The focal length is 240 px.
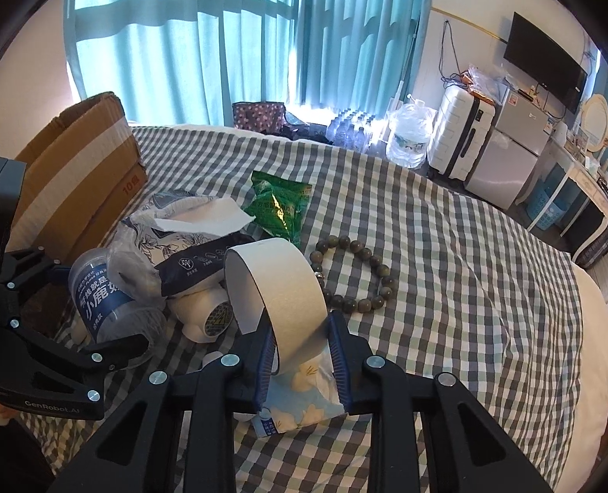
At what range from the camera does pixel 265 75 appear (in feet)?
4.347

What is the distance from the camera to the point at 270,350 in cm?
9.0

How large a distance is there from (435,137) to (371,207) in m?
1.370

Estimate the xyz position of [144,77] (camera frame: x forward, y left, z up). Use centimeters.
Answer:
(59.5, 61.5, 66.1)

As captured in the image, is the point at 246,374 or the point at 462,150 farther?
the point at 462,150

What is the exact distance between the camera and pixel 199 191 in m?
0.262

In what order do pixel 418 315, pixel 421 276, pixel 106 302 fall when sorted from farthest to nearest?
pixel 421 276 → pixel 418 315 → pixel 106 302

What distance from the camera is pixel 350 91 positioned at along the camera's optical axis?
61.21 inches

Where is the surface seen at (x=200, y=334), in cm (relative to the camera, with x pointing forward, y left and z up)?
(14.8, 7.2, -6.0)

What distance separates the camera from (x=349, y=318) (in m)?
0.186

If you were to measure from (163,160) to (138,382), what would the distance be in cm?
30.6

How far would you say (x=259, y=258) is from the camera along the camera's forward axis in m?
0.112

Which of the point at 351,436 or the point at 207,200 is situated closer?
the point at 351,436

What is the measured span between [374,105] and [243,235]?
6.069 ft

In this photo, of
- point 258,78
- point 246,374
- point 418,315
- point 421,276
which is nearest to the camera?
point 246,374

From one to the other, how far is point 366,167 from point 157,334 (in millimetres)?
279

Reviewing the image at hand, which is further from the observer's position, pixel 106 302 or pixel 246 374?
pixel 106 302

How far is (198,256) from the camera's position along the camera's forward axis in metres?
0.143

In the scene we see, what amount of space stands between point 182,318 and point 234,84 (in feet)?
4.926

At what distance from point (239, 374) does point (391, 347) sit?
0.463ft

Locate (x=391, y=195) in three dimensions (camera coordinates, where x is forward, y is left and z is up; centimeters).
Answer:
(27.0, -10.4, 6.1)

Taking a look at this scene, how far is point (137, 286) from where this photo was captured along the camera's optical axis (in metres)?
0.115

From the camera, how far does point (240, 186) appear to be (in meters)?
0.265
